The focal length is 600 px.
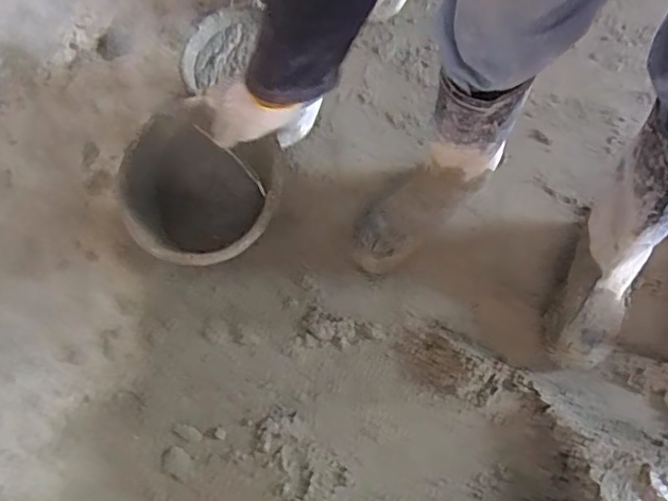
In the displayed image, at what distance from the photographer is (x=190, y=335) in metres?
0.953

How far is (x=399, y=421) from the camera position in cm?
89.6

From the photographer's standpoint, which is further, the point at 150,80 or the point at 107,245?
the point at 150,80

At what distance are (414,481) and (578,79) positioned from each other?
802mm

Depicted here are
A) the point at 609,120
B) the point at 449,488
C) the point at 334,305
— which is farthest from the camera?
the point at 609,120

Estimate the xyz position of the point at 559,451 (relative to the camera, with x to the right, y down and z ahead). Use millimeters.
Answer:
(324, 290, 857)

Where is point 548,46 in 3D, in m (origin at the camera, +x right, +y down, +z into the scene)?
(0.230, -0.219, 0.638)

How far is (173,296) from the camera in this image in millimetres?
987

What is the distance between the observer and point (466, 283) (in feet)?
3.260

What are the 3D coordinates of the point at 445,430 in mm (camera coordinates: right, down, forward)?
(167, 269, 892)

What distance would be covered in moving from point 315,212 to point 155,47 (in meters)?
0.490

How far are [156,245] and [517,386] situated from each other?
57.9 centimetres

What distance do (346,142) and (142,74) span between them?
42.5cm

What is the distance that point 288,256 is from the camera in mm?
1012

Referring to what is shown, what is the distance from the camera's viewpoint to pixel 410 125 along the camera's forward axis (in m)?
1.103

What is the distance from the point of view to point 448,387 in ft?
2.966

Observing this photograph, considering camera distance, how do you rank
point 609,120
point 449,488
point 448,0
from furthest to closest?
1. point 609,120
2. point 449,488
3. point 448,0

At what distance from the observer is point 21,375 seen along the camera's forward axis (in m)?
0.924

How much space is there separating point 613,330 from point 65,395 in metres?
0.842

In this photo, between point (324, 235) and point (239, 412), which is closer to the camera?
point (239, 412)

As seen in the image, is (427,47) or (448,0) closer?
(448,0)

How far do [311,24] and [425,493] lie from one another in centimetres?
66.0

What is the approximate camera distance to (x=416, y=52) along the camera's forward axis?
1160 millimetres
